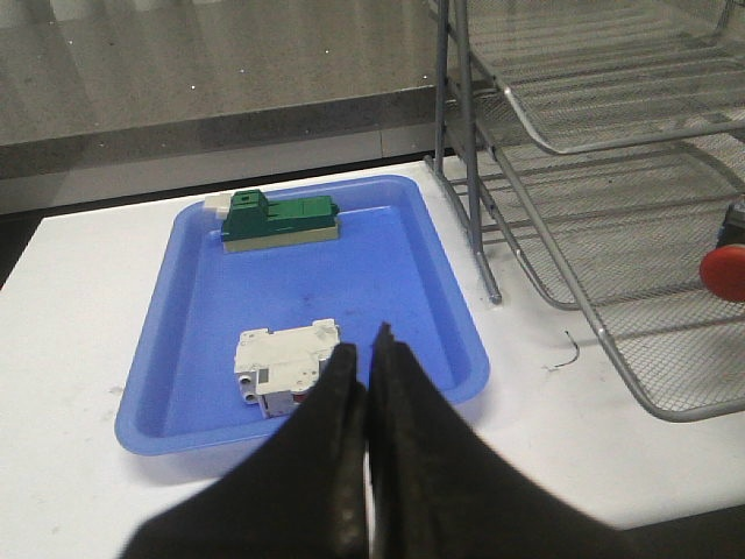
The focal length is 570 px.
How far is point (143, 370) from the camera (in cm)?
42.6
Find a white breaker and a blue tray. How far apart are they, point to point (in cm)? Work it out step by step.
White breaker: at (281, 363), depth ≈ 40.7 cm
Blue tray: at (387, 270), depth ≈ 54.0 cm
Difference across the image ≈ 10.0 cm
Depth difference = 54.0 - 40.7 = 13.3 cm
Distance = √(difference across the image² + depth difference²) = √(10.0² + 13.3²) = 16.6 cm
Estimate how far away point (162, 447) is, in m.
0.370
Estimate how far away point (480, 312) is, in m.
0.487
